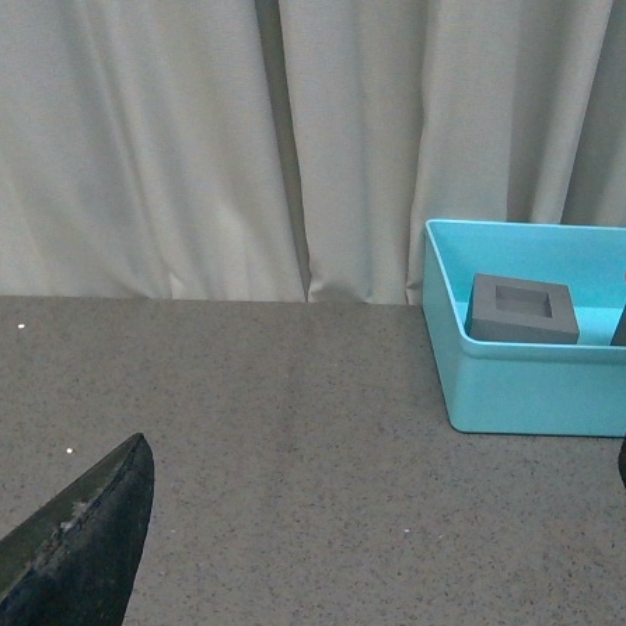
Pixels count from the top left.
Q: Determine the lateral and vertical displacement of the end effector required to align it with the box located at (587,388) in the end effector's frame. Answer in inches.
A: Move 8.0in right and 7.5in down.
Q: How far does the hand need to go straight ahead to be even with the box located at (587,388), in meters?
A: About 0.295m along the axis.
